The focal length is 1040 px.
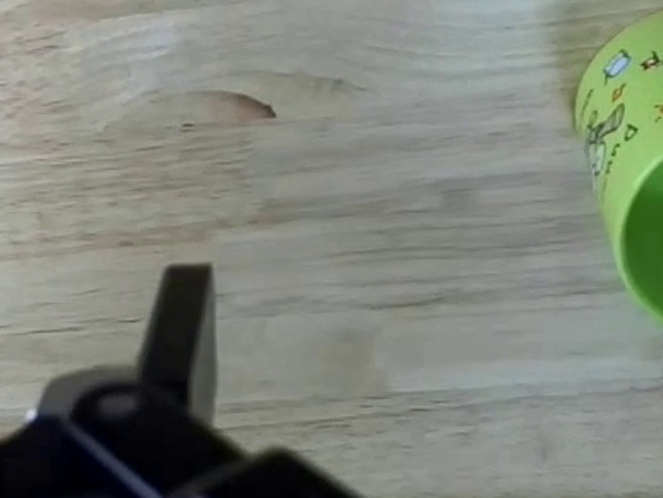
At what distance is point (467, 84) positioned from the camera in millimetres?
412

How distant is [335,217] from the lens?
0.452 m

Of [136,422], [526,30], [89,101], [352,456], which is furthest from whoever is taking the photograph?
[352,456]

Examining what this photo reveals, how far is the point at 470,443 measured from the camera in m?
0.521

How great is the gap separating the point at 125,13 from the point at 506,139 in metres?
0.163

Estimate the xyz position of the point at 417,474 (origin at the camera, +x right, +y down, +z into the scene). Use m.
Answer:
(0.043, 0.113, 0.534)

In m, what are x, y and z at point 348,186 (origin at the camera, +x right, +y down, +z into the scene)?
(0.007, -0.027, 0.442)

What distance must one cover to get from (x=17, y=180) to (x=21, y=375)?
113 mm

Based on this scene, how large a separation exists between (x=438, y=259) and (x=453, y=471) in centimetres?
12.9

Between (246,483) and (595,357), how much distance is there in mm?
411

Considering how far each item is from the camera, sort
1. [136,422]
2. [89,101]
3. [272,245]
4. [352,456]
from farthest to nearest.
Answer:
1. [352,456]
2. [272,245]
3. [89,101]
4. [136,422]

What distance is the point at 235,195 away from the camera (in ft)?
1.472

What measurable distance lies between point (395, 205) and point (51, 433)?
33.7cm

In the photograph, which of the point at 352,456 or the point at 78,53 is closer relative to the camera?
the point at 78,53

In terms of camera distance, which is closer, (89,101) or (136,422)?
(136,422)

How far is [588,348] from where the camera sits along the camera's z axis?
1.582ft

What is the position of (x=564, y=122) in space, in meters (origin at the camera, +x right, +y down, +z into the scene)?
(0.094, -0.052, 0.419)

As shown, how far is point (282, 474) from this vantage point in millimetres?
98

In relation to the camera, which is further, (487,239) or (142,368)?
(487,239)

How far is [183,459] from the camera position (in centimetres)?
10.7

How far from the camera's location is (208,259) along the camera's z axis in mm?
469

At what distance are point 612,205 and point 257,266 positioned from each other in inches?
7.12

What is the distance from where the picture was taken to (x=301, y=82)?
41.6 centimetres
